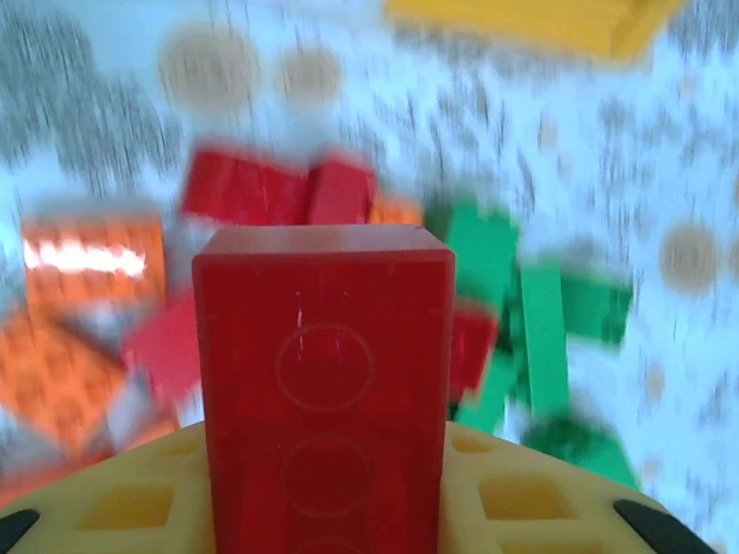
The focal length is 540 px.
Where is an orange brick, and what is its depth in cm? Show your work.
Pixel: (33, 368)
Edge pixels: (19, 418), (75, 336)
Apparent size = sqrt((75 - 19)**2 + (418 - 336)**2) = 99 px
Actual size ~ 3.4 cm
Distance = focal length * actual size / apparent size = 540 * 3.4 / 99 = 18.5 cm
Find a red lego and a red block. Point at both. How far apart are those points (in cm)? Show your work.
Red lego: pixel (476, 325), depth ~ 19.8 cm
Red block: pixel (326, 320), depth ~ 6.0 cm
Difference across the image ~ 6.2 cm
Depth difference = 19.8 - 6.0 = 13.8 cm
Straight-line distance = sqrt(difference across the image**2 + depth difference**2) = sqrt(6.2**2 + 13.8**2) = 15.1 cm
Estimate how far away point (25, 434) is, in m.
0.205
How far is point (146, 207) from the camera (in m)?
0.215
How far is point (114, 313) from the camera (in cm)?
21.2
